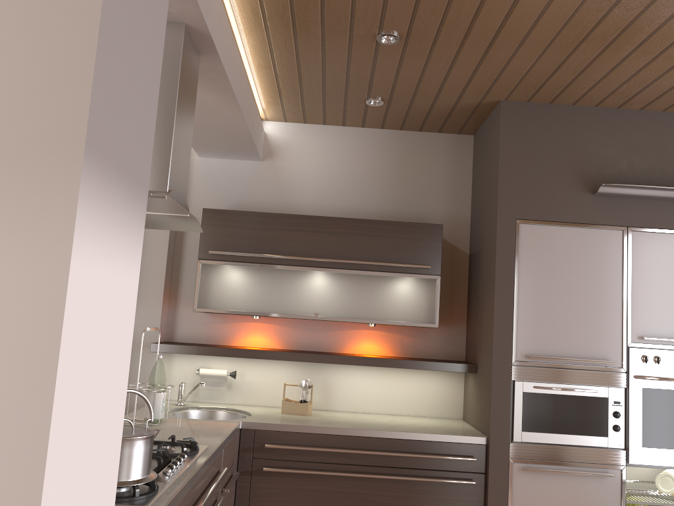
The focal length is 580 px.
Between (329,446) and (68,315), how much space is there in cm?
213

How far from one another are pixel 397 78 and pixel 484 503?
2.21 m

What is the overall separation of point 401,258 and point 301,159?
0.95m

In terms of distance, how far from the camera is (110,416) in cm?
136

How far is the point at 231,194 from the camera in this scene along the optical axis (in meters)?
3.71

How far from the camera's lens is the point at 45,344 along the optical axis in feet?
3.53

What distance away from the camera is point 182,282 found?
11.9 ft

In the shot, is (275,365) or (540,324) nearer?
(540,324)

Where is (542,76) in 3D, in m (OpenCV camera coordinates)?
(1.01, -0.86, 2.87)

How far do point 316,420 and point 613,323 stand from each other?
5.43 ft

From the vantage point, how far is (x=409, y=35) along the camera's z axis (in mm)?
2546

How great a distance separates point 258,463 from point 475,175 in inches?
83.5

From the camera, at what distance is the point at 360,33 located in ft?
8.39

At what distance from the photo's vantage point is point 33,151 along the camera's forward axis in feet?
3.66

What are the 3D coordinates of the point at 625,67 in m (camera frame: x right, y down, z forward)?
(1.34, -0.86, 2.71)

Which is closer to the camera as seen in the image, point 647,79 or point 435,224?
point 647,79

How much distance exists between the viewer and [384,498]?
2.96 meters

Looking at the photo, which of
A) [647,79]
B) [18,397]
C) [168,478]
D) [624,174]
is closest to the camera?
[18,397]

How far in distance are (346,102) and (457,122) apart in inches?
27.9

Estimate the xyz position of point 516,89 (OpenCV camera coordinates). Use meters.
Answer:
(0.93, -0.85, 3.03)

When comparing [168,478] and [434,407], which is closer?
[168,478]

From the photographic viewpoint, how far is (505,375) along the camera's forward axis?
300 cm

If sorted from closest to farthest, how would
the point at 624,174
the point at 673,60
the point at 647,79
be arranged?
the point at 673,60 → the point at 647,79 → the point at 624,174
